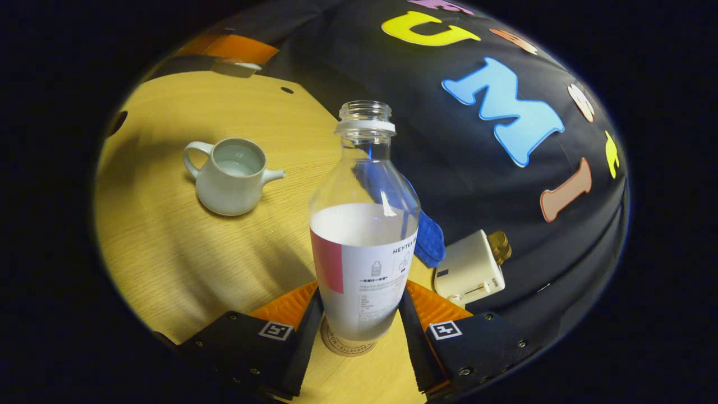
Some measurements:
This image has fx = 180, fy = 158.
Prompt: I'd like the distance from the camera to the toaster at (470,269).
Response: 29 cm.

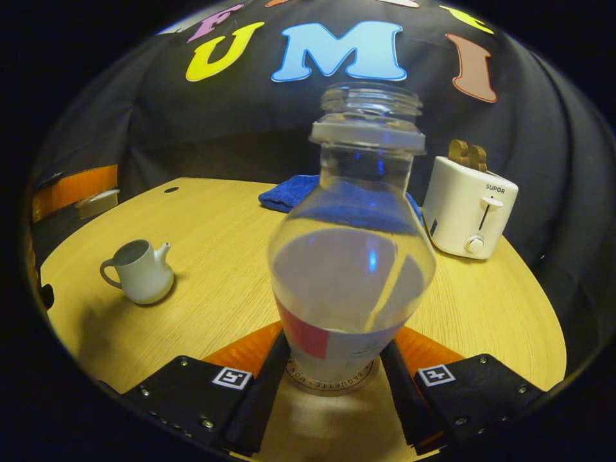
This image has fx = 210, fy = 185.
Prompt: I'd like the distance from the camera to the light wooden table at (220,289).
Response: 22 cm.

